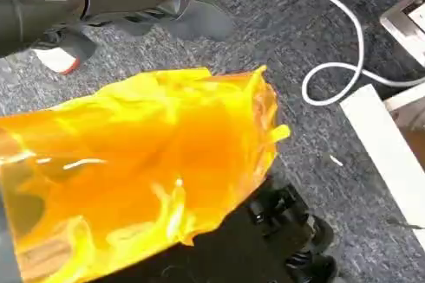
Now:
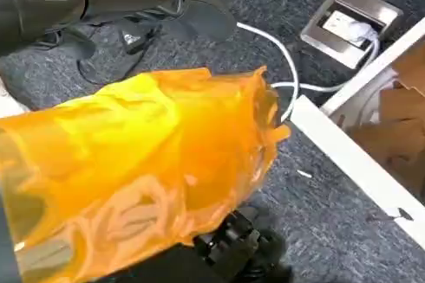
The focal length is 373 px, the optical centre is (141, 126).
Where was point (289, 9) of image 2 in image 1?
out of view
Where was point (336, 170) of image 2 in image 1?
[371, 166]
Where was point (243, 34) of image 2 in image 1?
[318, 0]
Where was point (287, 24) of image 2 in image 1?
[370, 2]
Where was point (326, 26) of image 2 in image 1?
[412, 15]
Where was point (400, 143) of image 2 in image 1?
out of view
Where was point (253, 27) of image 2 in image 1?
out of view
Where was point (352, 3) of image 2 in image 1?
out of view
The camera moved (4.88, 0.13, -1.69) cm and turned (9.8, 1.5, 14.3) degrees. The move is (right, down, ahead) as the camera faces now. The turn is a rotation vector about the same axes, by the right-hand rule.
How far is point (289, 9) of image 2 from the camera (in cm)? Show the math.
Same point in image 1: out of view, so can't triangulate
Depth ≈ 67.2 cm
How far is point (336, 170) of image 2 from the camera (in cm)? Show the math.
Same point in image 1: (371, 166)
Lens distortion: small
With the camera's turn undone = (371, 166) rotated by (-9.8, -1.5, -14.3) degrees = (373, 172)
Parallax in x = 373 − 336 = 37 px
Pixels from centre = 373 − 141 = 232 px
Depth = (focal length × move right − pixels from centre × move ahead) ÷ parallax = (373 × 4.88 − 232 × (-1.69)) ÷ 37 = (1820.24 − (-392.08)) ÷ 37 = 2212.32 ÷ 37 = 59.8 cm
